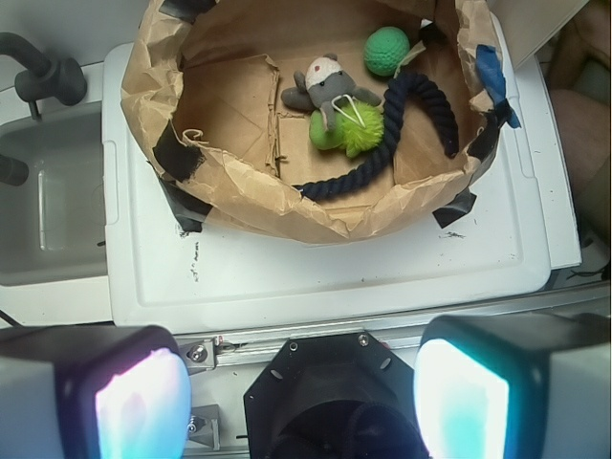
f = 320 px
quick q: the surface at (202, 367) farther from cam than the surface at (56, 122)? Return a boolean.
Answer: False
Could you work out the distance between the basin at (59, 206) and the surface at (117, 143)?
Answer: About 10.1 centimeters
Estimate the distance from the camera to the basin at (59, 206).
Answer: About 32.2 centimeters
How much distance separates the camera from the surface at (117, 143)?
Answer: About 29.5 centimeters
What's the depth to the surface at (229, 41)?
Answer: About 29.1 centimeters
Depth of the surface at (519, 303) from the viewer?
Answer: About 27.7 centimeters
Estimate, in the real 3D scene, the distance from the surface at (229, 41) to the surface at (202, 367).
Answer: About 30.0 centimeters
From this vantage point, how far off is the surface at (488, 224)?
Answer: About 28.3 centimeters
